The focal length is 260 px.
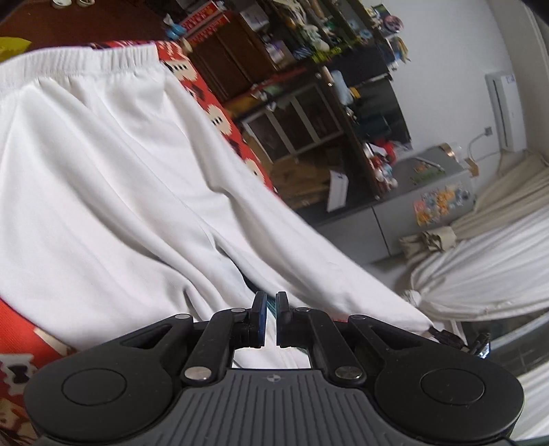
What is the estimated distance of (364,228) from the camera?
1730mm

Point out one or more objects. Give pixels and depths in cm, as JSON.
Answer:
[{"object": "red cloth", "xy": [219, 116], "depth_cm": 42.4}]

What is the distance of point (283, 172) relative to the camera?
1780 mm

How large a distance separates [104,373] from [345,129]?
1.67 meters

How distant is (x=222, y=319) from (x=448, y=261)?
5.980ft

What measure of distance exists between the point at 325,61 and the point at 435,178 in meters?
1.04

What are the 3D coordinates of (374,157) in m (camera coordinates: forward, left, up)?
(1.533, -0.655, 0.546)

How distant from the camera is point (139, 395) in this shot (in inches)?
1.90

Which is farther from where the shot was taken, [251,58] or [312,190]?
[312,190]

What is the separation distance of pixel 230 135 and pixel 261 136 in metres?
1.49

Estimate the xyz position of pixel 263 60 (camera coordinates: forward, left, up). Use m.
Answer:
(1.315, 0.071, 1.125)

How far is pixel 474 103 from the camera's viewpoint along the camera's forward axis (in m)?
1.42

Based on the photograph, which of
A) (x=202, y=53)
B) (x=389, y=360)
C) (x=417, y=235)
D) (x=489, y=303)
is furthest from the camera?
(x=417, y=235)

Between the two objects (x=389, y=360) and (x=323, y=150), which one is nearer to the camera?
(x=389, y=360)

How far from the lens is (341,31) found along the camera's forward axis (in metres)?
1.22

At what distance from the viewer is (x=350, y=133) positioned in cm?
144.5

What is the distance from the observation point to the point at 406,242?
1.65 m

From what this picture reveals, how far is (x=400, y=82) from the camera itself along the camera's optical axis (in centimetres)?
148.8
